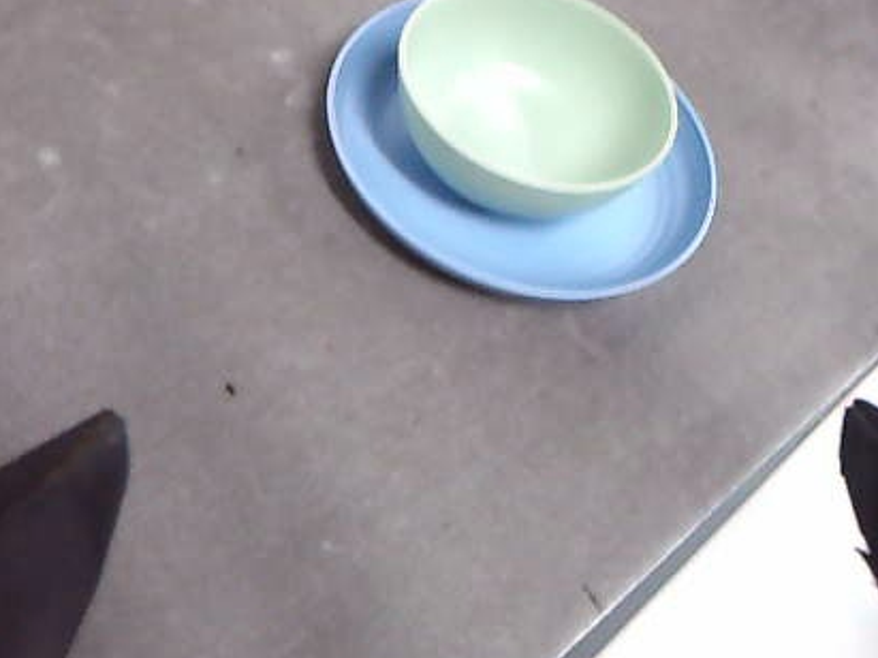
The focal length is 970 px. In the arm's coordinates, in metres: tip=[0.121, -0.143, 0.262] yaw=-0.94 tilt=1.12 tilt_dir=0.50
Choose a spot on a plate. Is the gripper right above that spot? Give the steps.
Plate: pixel (633, 242)
Going straight down, the gripper lands: below the picture
Error right in the picture ≈ 0.129 m
Error up in the picture ≈ 0.245 m
Picture right, in the arm's axes = (cos(yaw), sin(yaw)) = (cos(-0.94), sin(-0.94)) = (0.590, -0.808)
Picture up, in the arm's axes = (-sin(yaw), cos(yaw)) = (0.808, 0.590)
Move = error right × picture right + error up × picture up = 0.129 × (0.590, -0.808) + 0.245 × (0.808, 0.590) = (0.274, 0.040) m
Goal = tip + move = (0.121, -0.143) + (0.274, 0.040) = (0.395, -0.103) m
Distance to move = √(0.274² + 0.040²) = 0.277 m
Lined up (within 0.02 m)? 0.277 ≥ 0.02, so no
